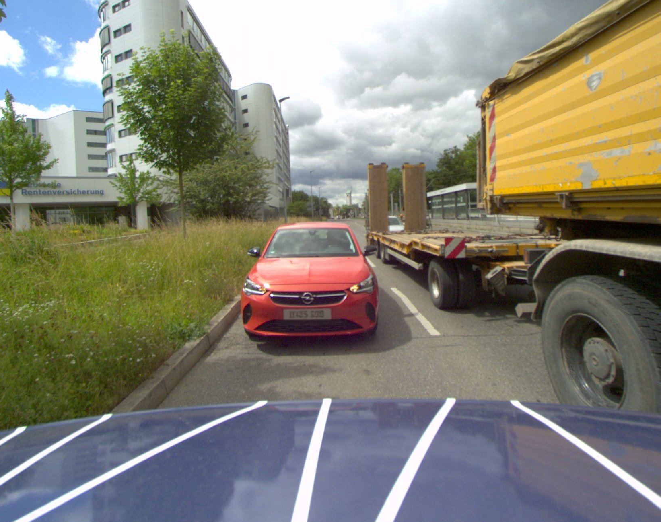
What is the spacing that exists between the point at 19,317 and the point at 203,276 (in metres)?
2.87

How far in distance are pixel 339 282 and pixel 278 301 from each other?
0.78 meters

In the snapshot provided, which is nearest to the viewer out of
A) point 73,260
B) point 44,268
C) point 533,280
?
point 533,280

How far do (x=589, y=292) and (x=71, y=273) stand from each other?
7.17 metres

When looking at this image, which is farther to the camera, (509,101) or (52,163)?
(52,163)

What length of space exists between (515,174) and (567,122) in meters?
0.73

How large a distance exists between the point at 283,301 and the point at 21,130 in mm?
19395

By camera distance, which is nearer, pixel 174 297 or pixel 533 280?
pixel 533 280

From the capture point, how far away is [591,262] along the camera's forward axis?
288cm

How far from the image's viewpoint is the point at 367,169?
14.0 metres

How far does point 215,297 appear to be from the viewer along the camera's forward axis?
239 inches

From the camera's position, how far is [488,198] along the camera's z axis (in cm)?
347

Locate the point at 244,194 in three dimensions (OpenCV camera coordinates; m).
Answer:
(-4.71, -3.69, 19.97)

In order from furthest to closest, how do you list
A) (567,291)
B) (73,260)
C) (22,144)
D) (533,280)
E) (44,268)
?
(22,144)
(73,260)
(44,268)
(533,280)
(567,291)

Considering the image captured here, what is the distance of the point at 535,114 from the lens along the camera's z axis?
2544 mm

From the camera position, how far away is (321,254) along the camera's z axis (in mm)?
6144

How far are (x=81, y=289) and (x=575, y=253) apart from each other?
6.51 metres

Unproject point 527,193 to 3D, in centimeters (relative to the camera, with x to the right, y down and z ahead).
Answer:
(150, -52, 275)

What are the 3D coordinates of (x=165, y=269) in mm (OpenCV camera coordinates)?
(-3069, 133, 6884)

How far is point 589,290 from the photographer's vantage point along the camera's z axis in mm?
2863

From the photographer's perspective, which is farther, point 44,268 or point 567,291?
point 44,268

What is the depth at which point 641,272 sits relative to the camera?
2.20 meters

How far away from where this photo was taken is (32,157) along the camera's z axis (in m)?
15.6
